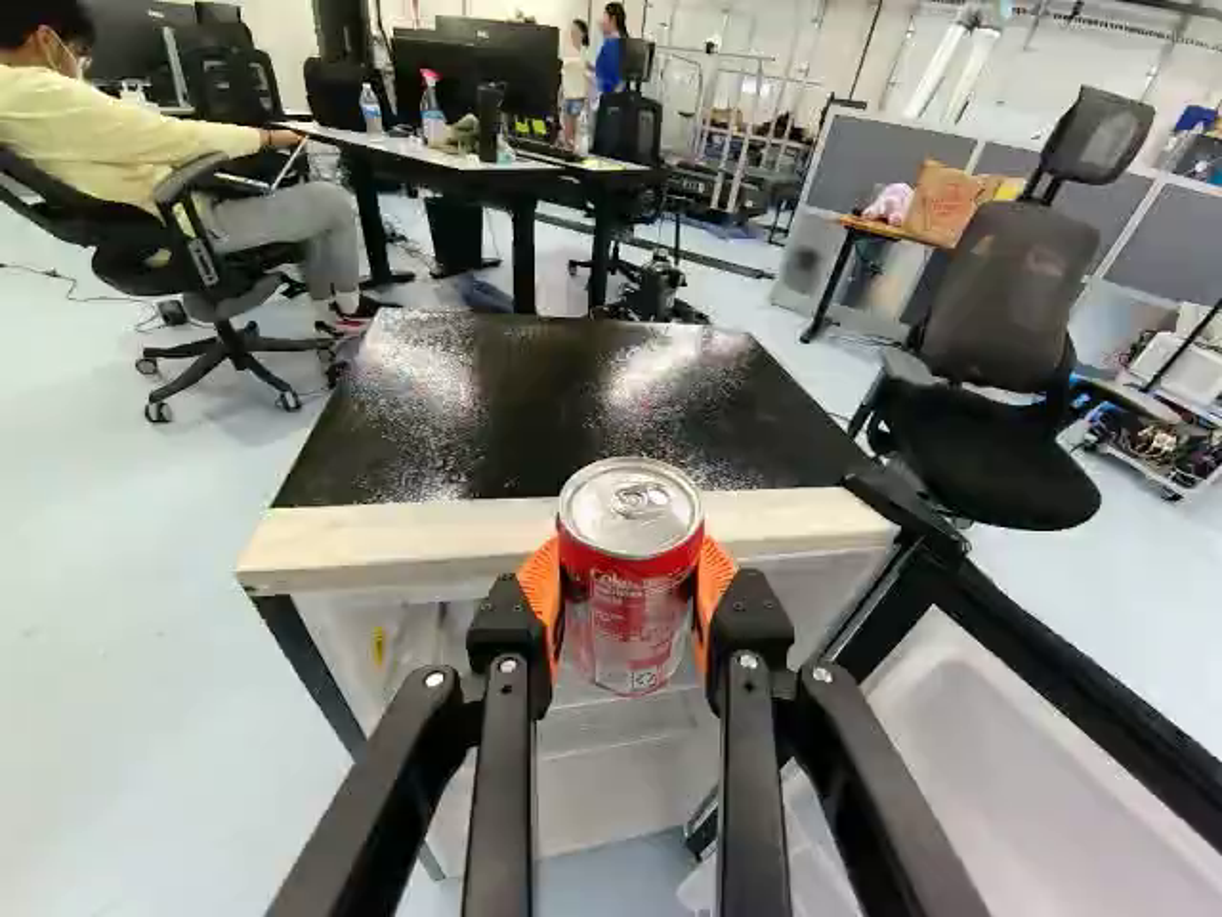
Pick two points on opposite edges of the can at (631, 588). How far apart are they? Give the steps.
True span ≈ 11.0 cm
Endpoints: (631, 457), (631, 694)
Span in pixels = 694 - 457 = 237 px
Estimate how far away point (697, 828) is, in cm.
76.9
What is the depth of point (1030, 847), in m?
0.285
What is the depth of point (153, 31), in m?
1.984
